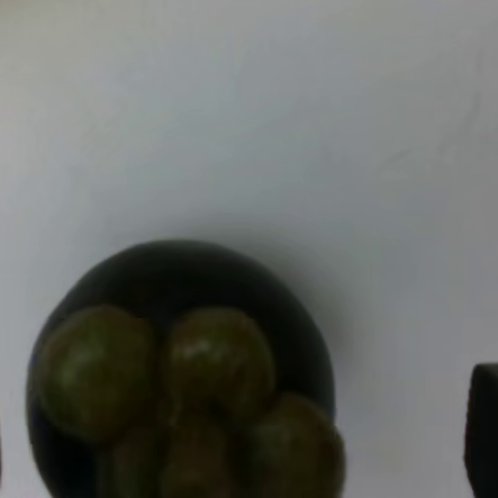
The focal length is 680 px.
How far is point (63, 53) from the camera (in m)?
0.16
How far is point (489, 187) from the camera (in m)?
0.16
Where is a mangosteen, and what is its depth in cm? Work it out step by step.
Location: (182, 376)
Endpoints: (169, 346), (274, 375)
Apparent size = √((274 − 169)² + (375 − 346)²) = 109 px
True size ≈ 2.0 cm
Depth = focal length × true size ÷ apparent size = 680 × 2.0 ÷ 109 = 12.5 cm
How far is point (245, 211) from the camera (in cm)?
16.8
